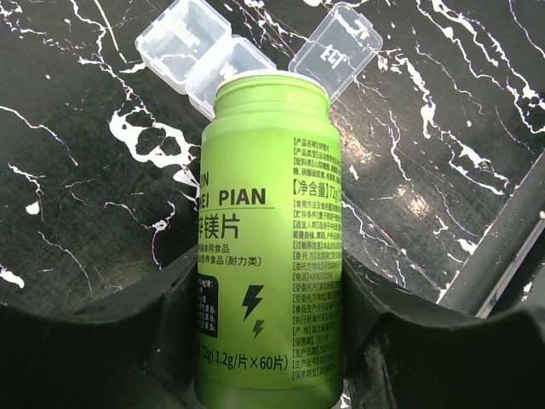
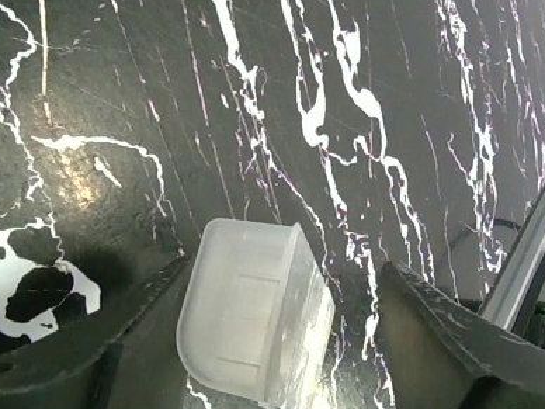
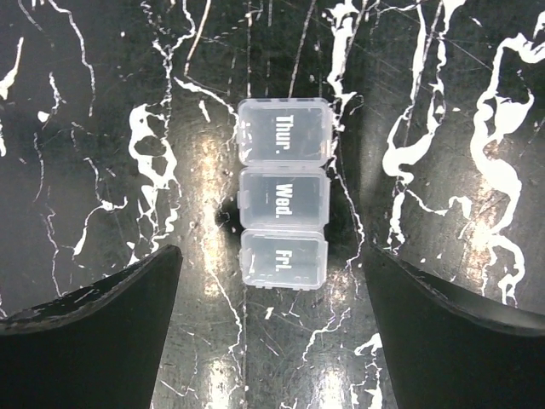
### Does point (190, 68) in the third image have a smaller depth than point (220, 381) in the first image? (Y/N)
N.

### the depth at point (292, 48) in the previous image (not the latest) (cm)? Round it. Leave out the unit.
21

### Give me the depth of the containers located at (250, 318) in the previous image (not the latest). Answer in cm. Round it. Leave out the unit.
13

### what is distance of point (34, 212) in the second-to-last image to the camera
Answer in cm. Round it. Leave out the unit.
13

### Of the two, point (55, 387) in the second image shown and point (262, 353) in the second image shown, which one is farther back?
point (262, 353) in the second image shown

